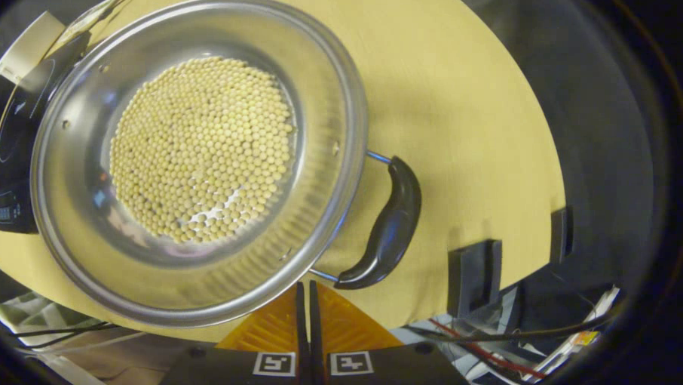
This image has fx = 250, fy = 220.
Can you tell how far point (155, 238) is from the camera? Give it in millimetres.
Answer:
160 millimetres
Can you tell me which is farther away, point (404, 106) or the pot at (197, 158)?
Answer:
point (404, 106)
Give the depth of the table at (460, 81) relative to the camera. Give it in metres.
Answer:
0.24 metres
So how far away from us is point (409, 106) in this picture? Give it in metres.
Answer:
0.22 metres
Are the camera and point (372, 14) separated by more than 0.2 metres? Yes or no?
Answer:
yes
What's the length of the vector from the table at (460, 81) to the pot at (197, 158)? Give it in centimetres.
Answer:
30 centimetres
